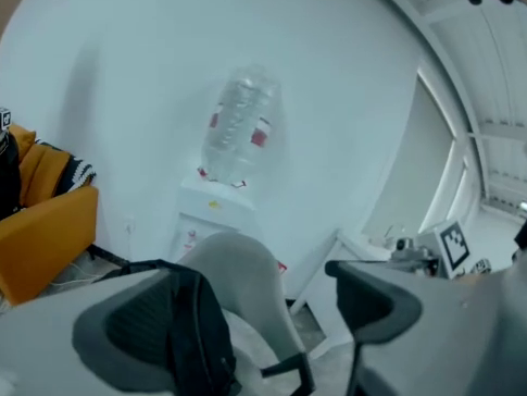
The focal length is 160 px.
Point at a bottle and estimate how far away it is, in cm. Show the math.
Position in the image: (239, 131)
Endpoints: (214, 114), (268, 137)
Apparent size = √((268 − 214)² + (137 − 114)²) = 59 px
Physical size ≈ 22.6 cm
Depth = focal length × physical size ÷ apparent size = 160 × 22.6 ÷ 59 = 61.3 cm
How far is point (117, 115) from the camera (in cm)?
67.4
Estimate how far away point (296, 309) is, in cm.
120.7
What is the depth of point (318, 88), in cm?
79.4
